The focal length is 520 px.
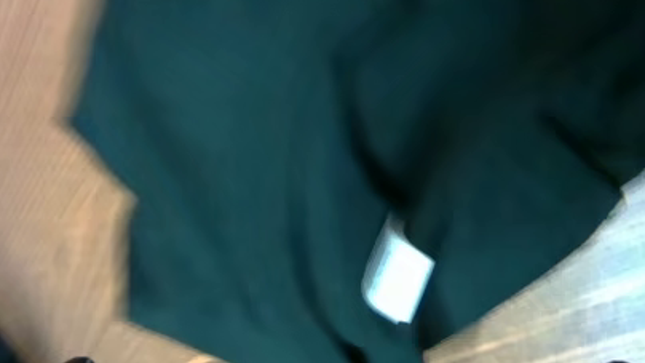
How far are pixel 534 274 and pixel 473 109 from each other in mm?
71

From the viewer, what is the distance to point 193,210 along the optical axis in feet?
0.908

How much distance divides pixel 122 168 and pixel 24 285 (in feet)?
0.615

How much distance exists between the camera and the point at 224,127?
9.81 inches

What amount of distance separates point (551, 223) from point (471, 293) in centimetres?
4.6

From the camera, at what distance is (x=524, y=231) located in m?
0.196

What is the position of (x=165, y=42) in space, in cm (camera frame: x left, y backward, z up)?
(7.3, -24.7, 6.5)

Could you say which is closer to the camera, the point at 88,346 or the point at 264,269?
the point at 264,269

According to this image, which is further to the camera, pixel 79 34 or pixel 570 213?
pixel 79 34

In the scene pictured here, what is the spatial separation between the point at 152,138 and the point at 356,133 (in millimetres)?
115

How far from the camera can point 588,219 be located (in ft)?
0.613

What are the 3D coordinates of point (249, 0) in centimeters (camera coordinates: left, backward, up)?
(3.0, -21.8, 7.5)

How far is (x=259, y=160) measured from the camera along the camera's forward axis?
24.5 centimetres

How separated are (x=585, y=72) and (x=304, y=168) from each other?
0.119 m

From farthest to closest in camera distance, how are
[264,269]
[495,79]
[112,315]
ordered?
1. [112,315]
2. [264,269]
3. [495,79]

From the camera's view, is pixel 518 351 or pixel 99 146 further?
pixel 99 146

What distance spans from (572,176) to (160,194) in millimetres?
206

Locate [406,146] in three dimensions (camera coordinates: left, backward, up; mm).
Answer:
(-35, -214, 14)

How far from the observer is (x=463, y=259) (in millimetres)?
209

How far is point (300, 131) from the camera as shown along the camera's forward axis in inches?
9.04

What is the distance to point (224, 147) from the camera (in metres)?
0.253

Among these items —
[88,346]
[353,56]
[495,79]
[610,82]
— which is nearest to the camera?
[610,82]

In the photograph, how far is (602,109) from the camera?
0.566 ft
